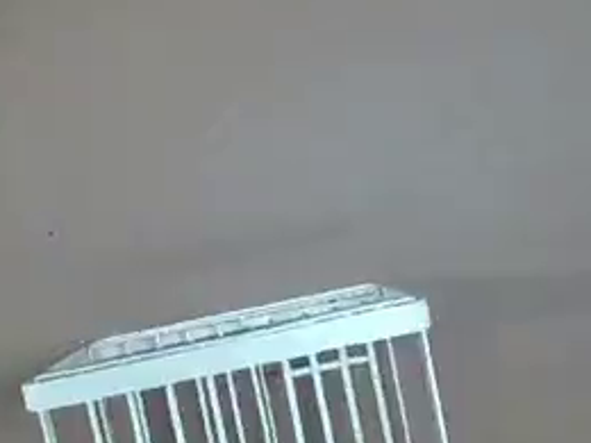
**Where along the depth axis is pixel (x=442, y=276), counting from the camera? Measure in cm.**
55.1 centimetres, roughly.

**Give me the depth of pixel (x=521, y=362). Measure in cm.**
It's roughly 55.1 centimetres from the lens.

**How far do you reckon pixel (x=521, y=362) is from pixel (x=442, y=276)? Measure in cm.**
approx 7.3 centimetres

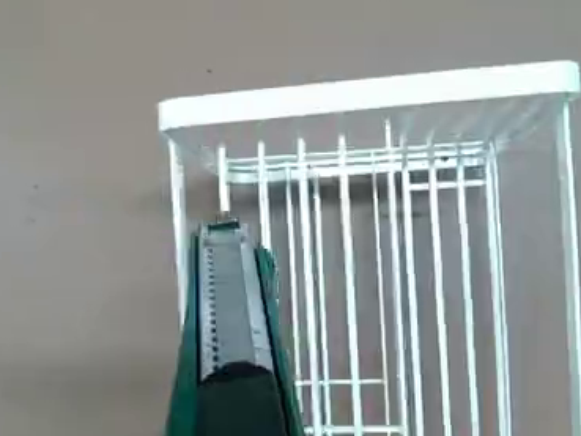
**Where along the depth axis is pixel (x=172, y=159), counting from the camera? Measure in cm.**
28.6 centimetres, roughly.

**Give me the depth of pixel (x=199, y=197). Measure in cm.**
It's roughly 44.0 centimetres from the lens.

**How far do you reckon pixel (x=199, y=197) is from the rack at pixel (x=373, y=98)? Measure in cm.**
approx 21.0 centimetres

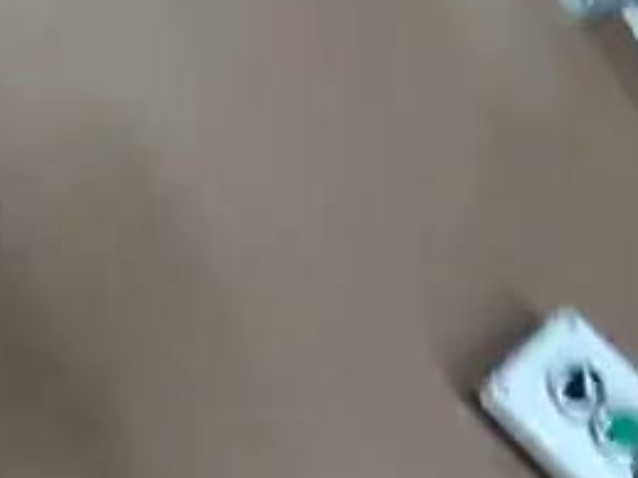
**Where along the depth axis is the grey button box at pixel (x=626, y=452), counting from the camera? Measure in cm.**
55.1 centimetres, roughly.

**Give me the depth of pixel (x=264, y=457). Measure in cm.**
It's roughly 60.1 centimetres from the lens.

**How far do you reckon the grey button box at pixel (x=626, y=452) is from pixel (x=163, y=18)? Measure in cm.**
approx 41.2 centimetres

